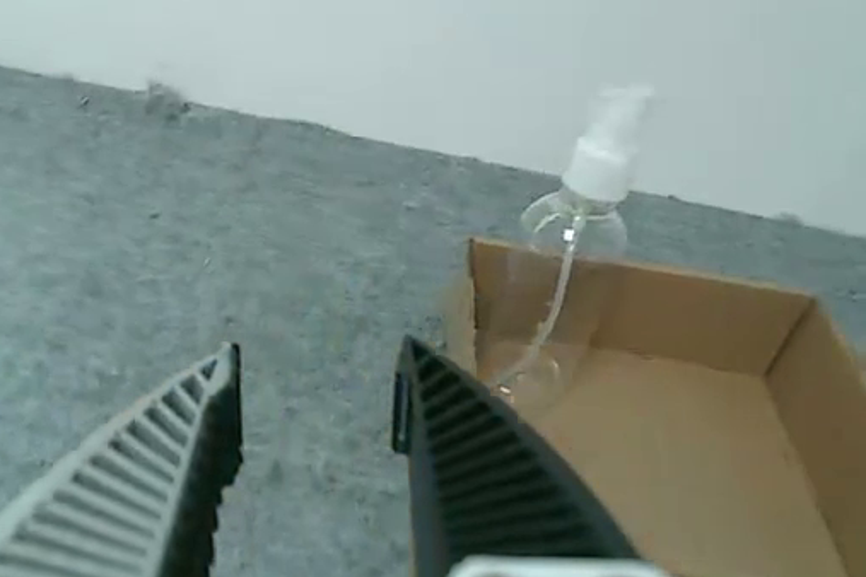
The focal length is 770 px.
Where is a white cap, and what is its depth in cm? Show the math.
Pixel: (602, 163)
Opposite edges: (592, 198), (620, 87)
Size in pixels = √((620 − 592)² + (198 − 87)²) = 114 px
Physical size ≈ 3.9 cm
Distance = focal length × physical size ÷ size in pixels = 770 × 3.9 ÷ 114 = 26.3 cm
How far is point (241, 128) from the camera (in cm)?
50.1
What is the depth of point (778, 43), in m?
0.423
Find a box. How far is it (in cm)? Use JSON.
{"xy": [711, 419], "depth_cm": 34.2}
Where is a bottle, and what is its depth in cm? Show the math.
Pixel: (549, 313)
Opposite edges: (522, 230), (617, 260)
Size in pixels = √((617 − 522)² + (260 − 230)²) = 100 px
Physical size ≈ 3.7 cm
Distance = focal length × physical size ÷ size in pixels = 770 × 3.7 ÷ 100 = 28.5 cm
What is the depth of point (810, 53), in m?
0.423
